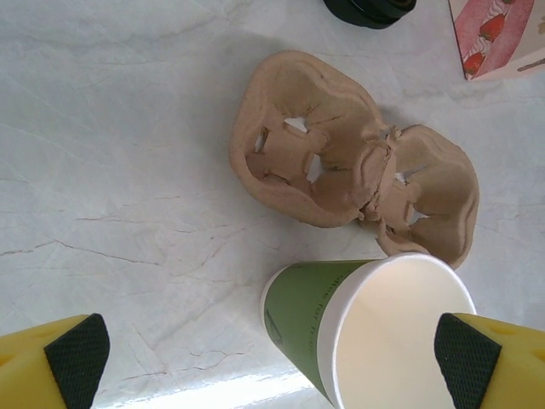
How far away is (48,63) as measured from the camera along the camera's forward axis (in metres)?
0.195

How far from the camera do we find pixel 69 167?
0.195 meters

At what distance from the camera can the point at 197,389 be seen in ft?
0.703

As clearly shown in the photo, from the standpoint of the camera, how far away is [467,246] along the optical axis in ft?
0.859

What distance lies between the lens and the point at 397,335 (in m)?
0.196

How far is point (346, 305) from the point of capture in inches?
5.42

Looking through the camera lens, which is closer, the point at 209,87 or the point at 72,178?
the point at 72,178

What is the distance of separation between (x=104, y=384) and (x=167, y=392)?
3.7 cm

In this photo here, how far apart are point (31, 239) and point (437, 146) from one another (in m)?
0.282

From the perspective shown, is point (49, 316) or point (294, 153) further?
point (294, 153)

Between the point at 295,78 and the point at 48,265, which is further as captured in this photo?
the point at 295,78

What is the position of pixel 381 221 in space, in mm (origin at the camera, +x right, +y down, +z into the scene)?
(78, 11, 227)

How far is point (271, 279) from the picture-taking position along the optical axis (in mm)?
234

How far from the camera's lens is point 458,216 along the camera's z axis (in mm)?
267

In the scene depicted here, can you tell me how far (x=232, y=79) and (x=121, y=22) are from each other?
3.10 inches

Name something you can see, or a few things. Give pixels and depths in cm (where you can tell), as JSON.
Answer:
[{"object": "carrier", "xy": [350, 162], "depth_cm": 23.8}, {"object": "cup", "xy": [366, 332]}]

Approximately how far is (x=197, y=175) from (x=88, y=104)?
0.078m

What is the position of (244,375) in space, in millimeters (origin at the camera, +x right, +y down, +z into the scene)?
(-16, 116, 227)
